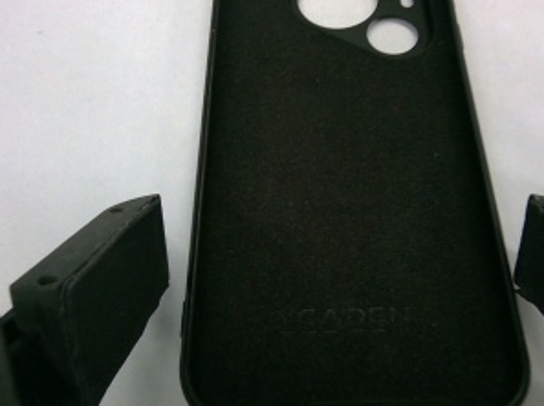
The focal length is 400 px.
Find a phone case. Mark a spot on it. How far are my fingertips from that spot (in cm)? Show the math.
Where the fingertips would meet: at (336, 209), depth ≈ 11.2 cm
Phone case: at (348, 194), depth ≈ 11.5 cm
Ahead = object depth − fingertip depth = 11.5 − 11.2 = 0.3 cm
Right of the fingertips ≈ 0.4 cm
Down from the fingertips ≈ -0.4 cm
Straight-line distance = √(ahead² + right² + down²) = √(0.3² + 0.4² + (-0.4)²) = 0.6 cm
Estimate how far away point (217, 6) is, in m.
0.144
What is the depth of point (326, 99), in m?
0.128
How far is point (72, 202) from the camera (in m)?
0.117
